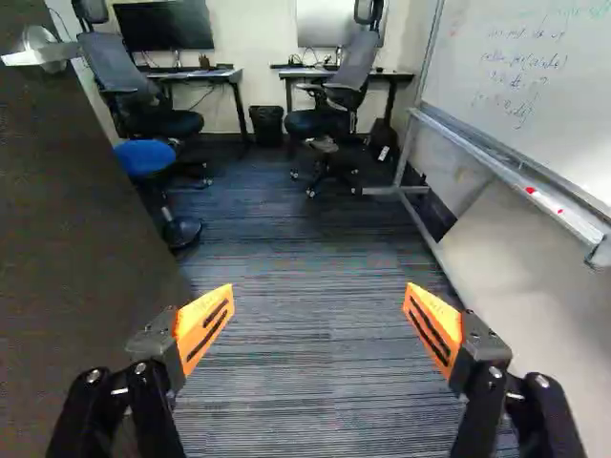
the depth at the floor at (305,285)? (Unit: metres) Just the number. Answer: 1.21
the depth at point (405,91)? (Unit: metres) Just the number. Answer: 2.27
the depth at point (396,185)? (Unit: metres) Just the number. Answer: 1.77
the depth at point (330,286)? (Unit: metres) Just the number. Answer: 1.20
the depth at point (564,330)? (Unit: metres) Just the number. Answer: 0.70
